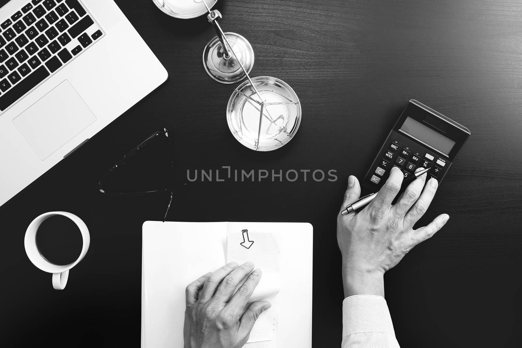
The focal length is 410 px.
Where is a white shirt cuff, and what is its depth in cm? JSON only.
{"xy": [366, 315], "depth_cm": 55.8}
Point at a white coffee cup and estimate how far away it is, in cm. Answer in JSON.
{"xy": [41, 260], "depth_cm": 58.5}
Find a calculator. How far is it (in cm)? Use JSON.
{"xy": [417, 145], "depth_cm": 58.1}
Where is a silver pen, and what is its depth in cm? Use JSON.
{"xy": [373, 195], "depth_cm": 59.2}
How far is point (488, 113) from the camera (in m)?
0.597
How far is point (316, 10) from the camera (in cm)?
59.5
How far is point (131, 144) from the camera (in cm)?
60.9
